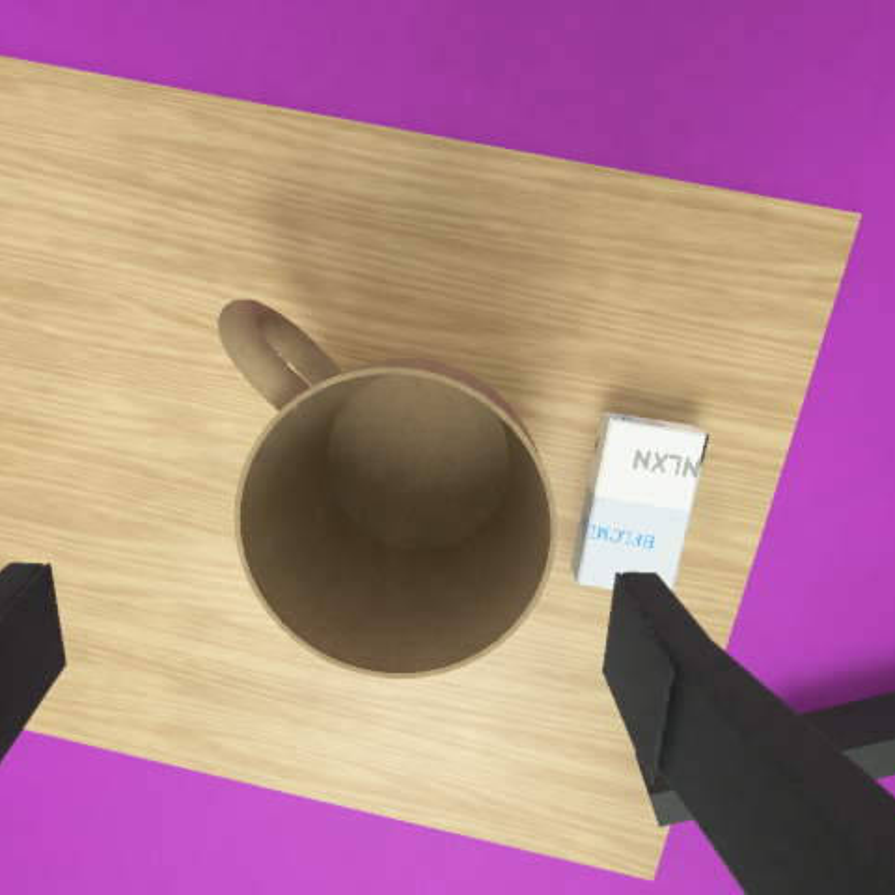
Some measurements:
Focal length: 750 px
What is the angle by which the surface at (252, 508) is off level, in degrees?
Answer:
89
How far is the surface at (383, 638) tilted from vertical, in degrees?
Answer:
1
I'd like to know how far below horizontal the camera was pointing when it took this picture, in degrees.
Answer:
78
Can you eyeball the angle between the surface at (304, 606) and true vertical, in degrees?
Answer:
1
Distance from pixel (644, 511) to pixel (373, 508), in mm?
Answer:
86
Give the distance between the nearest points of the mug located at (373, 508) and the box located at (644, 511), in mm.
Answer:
21
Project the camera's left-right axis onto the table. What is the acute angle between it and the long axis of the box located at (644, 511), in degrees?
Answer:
81
